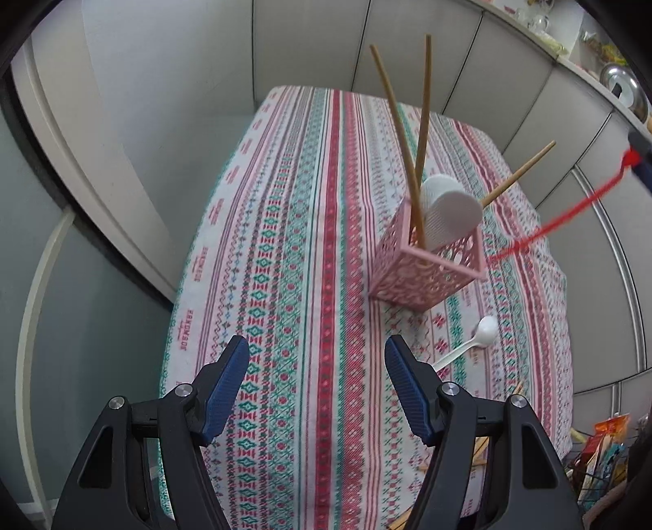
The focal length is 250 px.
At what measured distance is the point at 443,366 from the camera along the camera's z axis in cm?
22.8

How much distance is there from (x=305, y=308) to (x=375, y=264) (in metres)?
0.09

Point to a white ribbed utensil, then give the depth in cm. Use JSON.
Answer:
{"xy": [450, 212], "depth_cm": 18.4}

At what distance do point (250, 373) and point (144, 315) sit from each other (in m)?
0.19

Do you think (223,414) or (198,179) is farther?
(198,179)

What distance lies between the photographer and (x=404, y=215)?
0.586ft

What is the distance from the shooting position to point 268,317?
23.5 centimetres

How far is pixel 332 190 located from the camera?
32.2 cm

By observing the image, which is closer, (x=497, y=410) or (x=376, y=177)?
(x=497, y=410)

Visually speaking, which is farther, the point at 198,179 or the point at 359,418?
the point at 198,179

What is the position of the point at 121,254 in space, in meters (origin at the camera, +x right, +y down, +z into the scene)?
(-0.203, -0.022, 0.199)

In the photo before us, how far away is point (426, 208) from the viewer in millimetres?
193

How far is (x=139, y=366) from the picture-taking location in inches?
10.35

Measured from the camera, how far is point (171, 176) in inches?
17.50

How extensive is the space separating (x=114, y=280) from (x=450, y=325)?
1.257 ft

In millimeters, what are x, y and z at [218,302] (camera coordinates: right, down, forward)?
(-100, 27, 235)

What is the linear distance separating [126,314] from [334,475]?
291 millimetres

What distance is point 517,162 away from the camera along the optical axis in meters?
0.80
